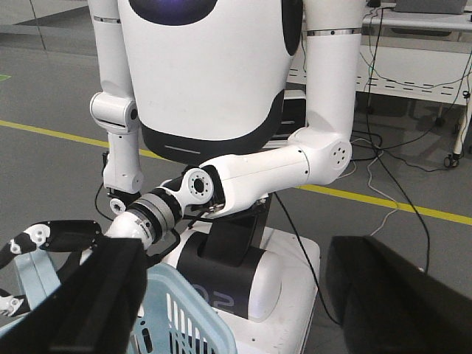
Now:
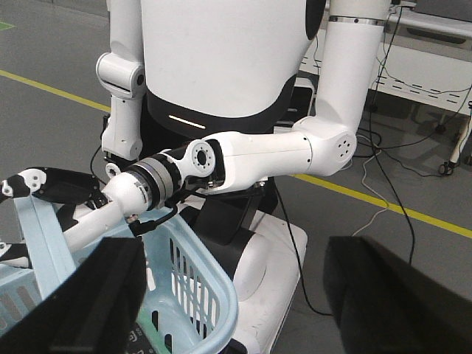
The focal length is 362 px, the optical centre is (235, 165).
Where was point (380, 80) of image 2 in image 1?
[371, 82]
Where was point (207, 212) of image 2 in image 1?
[215, 235]
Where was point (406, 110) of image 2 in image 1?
[403, 107]
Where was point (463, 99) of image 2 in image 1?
[457, 90]
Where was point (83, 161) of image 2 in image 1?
[88, 200]
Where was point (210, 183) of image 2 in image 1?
[211, 208]
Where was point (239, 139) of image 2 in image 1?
[234, 161]
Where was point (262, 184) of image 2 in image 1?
[263, 201]
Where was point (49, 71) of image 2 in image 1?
[47, 115]
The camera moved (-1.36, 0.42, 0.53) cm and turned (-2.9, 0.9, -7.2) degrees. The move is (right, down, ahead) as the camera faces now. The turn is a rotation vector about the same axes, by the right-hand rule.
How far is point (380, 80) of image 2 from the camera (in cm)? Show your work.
Match in image 1: (371, 82)
Lens distortion: small
Corrected for the turn = (371, 82) rotated by (2.9, -0.9, 7.2) degrees = (377, 81)
Disparity in x = 377 - 380 = -3 px, too small to triangulate
Estimated depth: about 209.5 cm
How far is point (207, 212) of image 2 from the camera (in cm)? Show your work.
Match in image 1: (215, 235)
Lens distortion: small
Corrected for the turn = (215, 235) rotated by (2.9, -0.9, 7.2) degrees = (202, 213)
Disparity in x = 202 - 207 = -5 px, too small to triangulate
Estimated depth: about 101.0 cm
